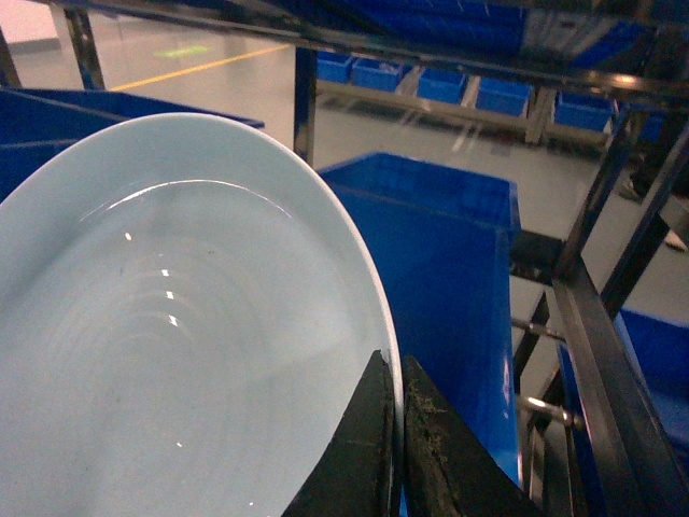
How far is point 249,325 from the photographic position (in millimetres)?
130

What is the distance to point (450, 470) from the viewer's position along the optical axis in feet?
0.217

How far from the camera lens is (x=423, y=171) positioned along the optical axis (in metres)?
1.014

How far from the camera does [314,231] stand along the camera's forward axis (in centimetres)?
12.1

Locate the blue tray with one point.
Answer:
[447, 280]

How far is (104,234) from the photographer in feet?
0.490

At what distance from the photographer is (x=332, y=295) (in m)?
0.117

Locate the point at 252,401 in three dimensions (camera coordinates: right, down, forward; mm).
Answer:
(-27, 37, 122)

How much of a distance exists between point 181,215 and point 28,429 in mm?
81

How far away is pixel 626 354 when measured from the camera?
60.5 centimetres

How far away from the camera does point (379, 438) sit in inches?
2.83

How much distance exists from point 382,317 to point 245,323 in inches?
2.13

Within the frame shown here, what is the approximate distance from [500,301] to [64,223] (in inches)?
13.00

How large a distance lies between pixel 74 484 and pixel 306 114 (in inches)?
39.14

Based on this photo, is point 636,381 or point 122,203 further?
point 636,381

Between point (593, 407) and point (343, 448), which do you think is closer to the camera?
point (343, 448)

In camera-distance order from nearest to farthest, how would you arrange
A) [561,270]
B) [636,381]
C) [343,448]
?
[343,448] → [636,381] → [561,270]

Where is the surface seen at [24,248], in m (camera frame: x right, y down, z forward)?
(-0.110, -0.007, 0.146)
